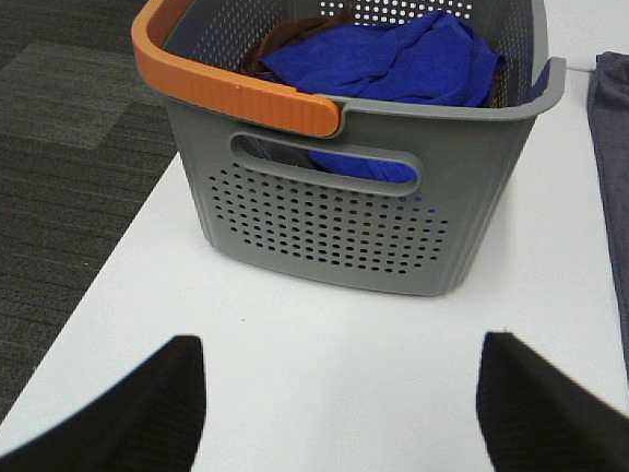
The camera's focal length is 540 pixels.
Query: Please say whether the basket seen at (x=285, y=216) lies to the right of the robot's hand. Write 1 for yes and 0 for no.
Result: 0
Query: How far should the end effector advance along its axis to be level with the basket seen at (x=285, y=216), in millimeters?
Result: approximately 261 mm
